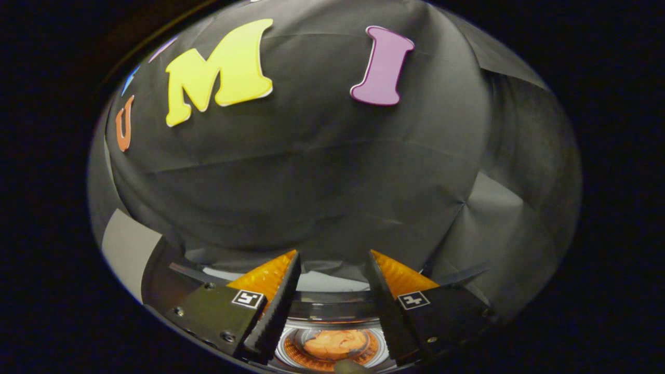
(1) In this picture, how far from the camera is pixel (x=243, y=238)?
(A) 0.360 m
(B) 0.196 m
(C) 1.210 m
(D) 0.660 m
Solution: D
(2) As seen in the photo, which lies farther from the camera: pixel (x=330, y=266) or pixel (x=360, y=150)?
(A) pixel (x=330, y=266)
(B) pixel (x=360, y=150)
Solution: A
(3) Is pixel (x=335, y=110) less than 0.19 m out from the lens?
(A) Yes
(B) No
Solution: B
